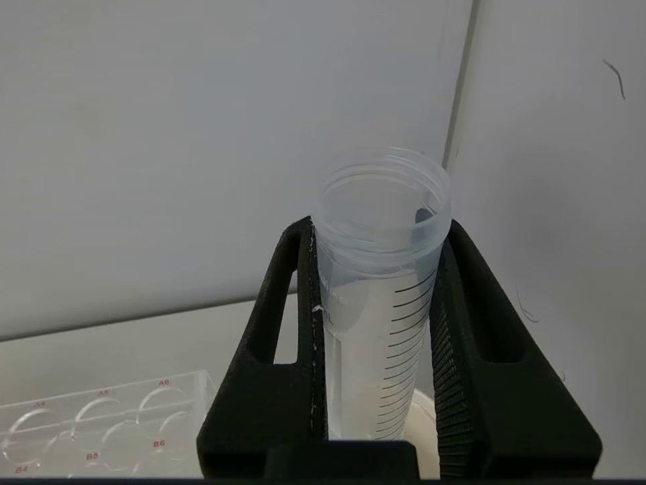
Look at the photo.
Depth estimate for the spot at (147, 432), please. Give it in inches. 10.1in.
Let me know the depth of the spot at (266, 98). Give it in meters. 0.269m.
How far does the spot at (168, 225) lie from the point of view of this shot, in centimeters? 33.1cm.
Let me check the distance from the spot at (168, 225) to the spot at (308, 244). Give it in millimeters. 211mm.
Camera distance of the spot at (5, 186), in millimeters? 282mm.
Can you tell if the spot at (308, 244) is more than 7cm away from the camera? Yes.
